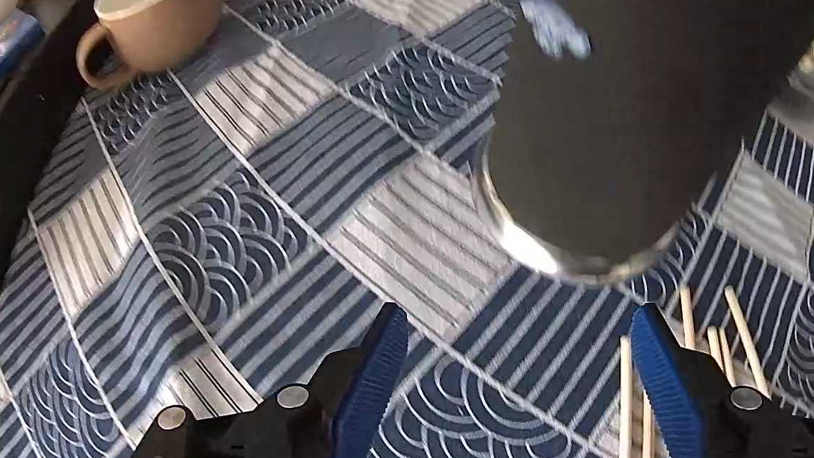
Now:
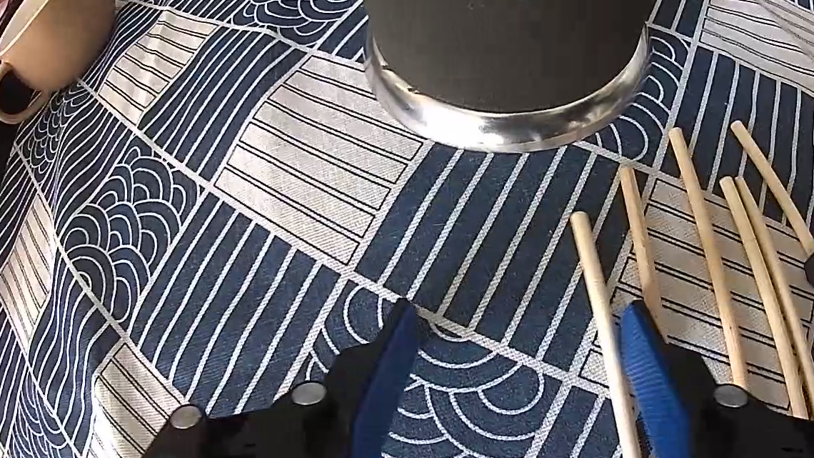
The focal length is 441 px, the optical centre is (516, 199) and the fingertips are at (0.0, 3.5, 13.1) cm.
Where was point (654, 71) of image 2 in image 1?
[679, 240]
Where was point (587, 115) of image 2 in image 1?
[627, 264]
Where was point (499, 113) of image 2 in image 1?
[567, 249]
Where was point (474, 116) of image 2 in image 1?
[547, 248]
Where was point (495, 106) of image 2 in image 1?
[566, 243]
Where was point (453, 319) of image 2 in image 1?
[517, 393]
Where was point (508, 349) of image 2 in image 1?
[552, 419]
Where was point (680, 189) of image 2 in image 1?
[680, 330]
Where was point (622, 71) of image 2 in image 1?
[662, 237]
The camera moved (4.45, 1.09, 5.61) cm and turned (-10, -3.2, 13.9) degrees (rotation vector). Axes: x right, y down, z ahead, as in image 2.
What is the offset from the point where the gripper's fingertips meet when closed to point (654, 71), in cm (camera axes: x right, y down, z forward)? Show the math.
In image 1: (679, 240)
Lens distortion: too large to triangulate
Estimated depth ≈ 16.6 cm
Right of the camera ≈ 5.6 cm
Down from the camera ≈ -5.2 cm
Offset = (right, down, depth) - fingertips = (5.6, -5.2, 16.6) - (0.0, 3.5, 13.1) = (5.6, -8.7, 3.5) cm
Between the fingers? no
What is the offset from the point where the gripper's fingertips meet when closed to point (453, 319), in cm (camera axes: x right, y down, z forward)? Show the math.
In image 1: (517, 393)
Lens distortion: small
With the camera's turn undone = (517, 393) rotated by (10, 3.2, -13.9) degrees = (576, 300)
Disparity in x = 576 - 453 = 123 px
Pixels from centre = 576 - 516 = 60 px
Depth = (focal length * move right - pixels from centre * move ahead) / disparity = (441 * 4.45 - 60 * 5.61) / 123 = (1962.45 - 336.6) / 123 = 1625.85 / 123 = 13.2 cm
Right of the camera ≈ -2.0 cm
Down from the camera ≈ 3.7 cm
Offset = (right, down, depth) - fingertips = (-2.0, 3.7, 13.2) - (0.0, 3.5, 13.1) = (-2.0, 0.2, 0.1) cm
Between the fingers? yes
